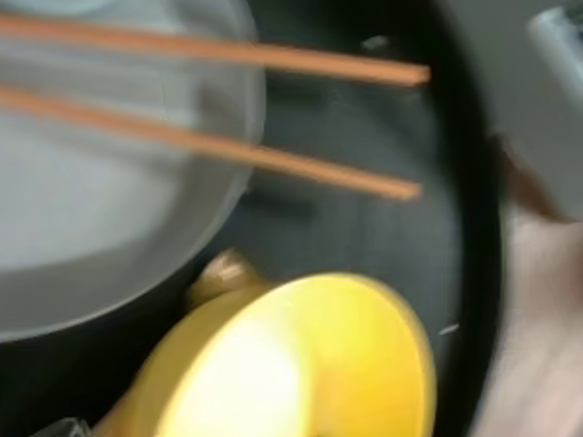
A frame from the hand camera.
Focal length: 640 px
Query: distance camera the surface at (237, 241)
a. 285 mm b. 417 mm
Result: a
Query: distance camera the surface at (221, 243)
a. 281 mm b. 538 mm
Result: a
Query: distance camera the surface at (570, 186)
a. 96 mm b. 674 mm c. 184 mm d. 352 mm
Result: d
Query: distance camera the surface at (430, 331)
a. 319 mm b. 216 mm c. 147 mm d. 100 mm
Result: a
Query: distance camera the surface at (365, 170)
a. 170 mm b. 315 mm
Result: b
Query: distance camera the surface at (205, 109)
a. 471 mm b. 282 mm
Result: b
